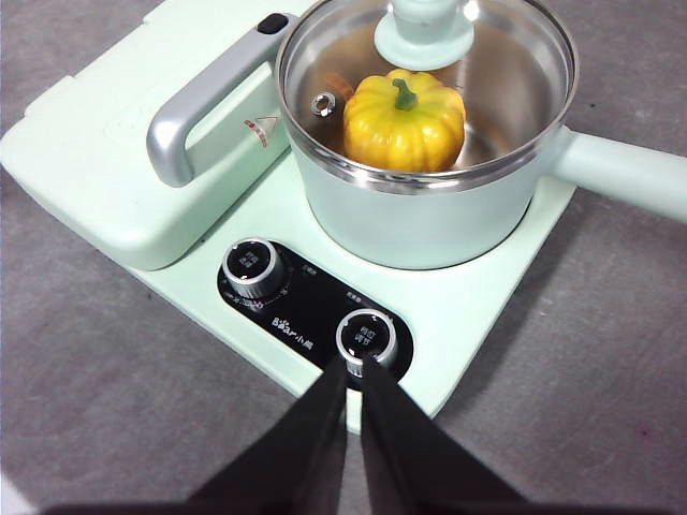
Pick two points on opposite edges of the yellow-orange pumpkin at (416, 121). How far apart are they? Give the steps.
Physical size ~ 7.5 cm
Endpoints: (342, 114), (463, 126)
Apparent size = sqrt((463 - 342)**2 + (126 - 114)**2) = 122 px
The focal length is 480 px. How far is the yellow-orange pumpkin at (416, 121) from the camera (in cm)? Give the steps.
Distance from the camera = focal length * physical size / apparent size = 480 * 7.5 / 122 = 29.5 cm
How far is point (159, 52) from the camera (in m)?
0.371
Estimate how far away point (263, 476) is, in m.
0.072
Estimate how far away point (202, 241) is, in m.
0.320
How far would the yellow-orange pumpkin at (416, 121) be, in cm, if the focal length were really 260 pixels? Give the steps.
Distance from the camera = focal length * physical size / apparent size = 260 * 7.5 / 122 = 16.0 cm
